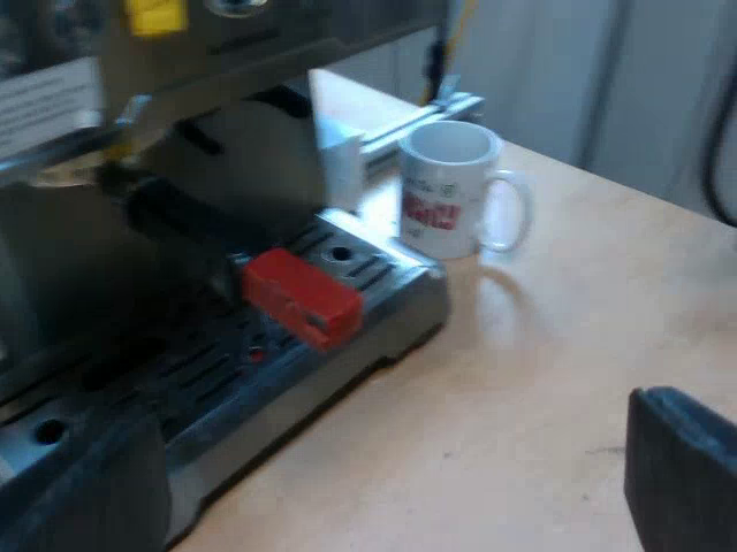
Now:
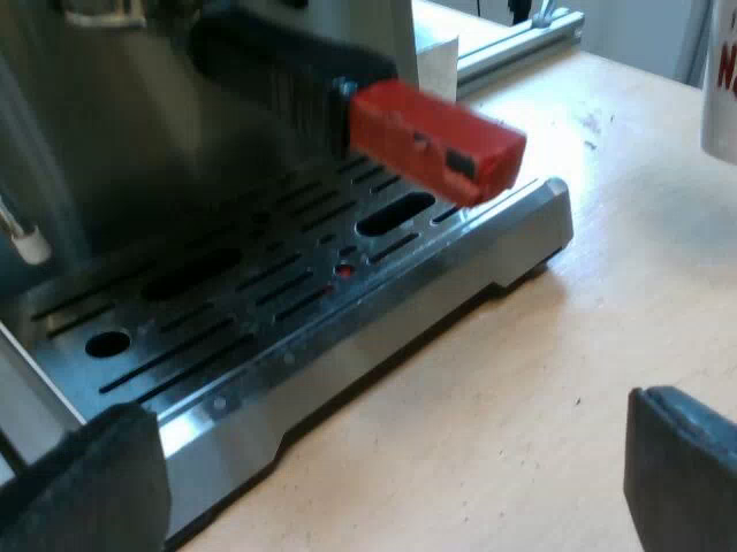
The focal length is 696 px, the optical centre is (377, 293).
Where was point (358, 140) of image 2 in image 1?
[250, 295]
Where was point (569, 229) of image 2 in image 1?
[448, 306]
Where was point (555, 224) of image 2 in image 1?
[433, 305]
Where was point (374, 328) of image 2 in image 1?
[279, 403]
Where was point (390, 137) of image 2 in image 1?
[269, 298]
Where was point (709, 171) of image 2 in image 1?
[569, 247]
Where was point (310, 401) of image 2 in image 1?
[225, 468]
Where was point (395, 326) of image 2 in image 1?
[298, 399]
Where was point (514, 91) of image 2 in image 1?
hidden
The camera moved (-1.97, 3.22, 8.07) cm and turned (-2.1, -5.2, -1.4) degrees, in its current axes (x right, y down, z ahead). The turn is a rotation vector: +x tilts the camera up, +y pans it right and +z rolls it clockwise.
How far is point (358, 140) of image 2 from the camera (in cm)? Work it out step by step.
Same point in image 1: (250, 295)
Lens distortion: small
With the camera's turn undone = (250, 295) rotated by (2.1, 5.2, 1.4) degrees = (315, 267)
Parallax in y = 267 - 140 = 127 px
Pixels from centre = 267 - 293 = -26 px
Depth = (focal length * move down - pixels from centre * move ahead) / parallax = (696 * 3.22 - (-26) * 8.07) / 127 = (2241.12 - (-209.82)) / 127 = 2450.94 / 127 = 19.3 cm
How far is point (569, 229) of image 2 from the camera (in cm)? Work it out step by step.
Same point in image 1: (448, 306)
Lens distortion: small
With the camera's turn undone = (448, 306) rotated by (2.1, 5.2, 1.4) degrees = (513, 283)
Parallax in x = 513 - 569 = -56 px
Pixels from centre = 513 - 377 = 136 px
Depth = (focal length * move right - pixels from centre * move ahead) / parallax = (696 * (-1.97) - 136 * 8.07) / (-56) = (-1371.12 - 1097.52) / (-56) = -2468.64 / (-56) = 44.1 cm
